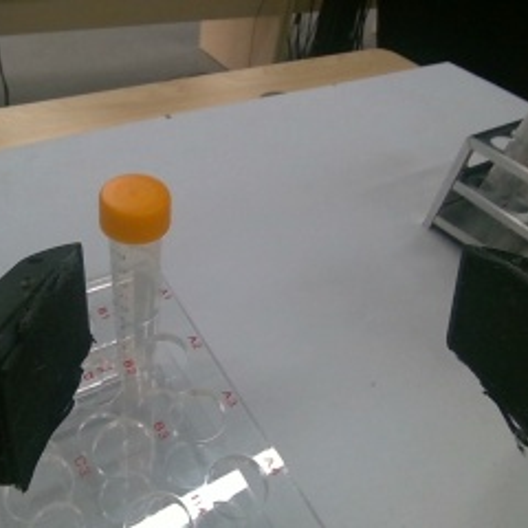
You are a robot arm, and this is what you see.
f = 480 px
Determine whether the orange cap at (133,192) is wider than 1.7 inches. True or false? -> false
